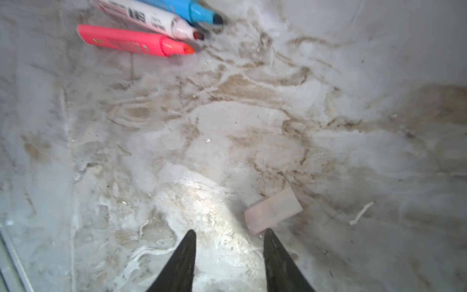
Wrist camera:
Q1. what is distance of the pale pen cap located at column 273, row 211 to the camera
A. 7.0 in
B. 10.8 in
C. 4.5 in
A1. C

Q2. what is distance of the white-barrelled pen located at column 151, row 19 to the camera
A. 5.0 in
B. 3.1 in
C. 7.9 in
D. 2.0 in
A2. A

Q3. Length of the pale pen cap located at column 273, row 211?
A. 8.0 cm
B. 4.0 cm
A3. B

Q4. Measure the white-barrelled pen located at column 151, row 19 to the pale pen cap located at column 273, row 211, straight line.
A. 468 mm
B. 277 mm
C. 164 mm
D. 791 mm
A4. C

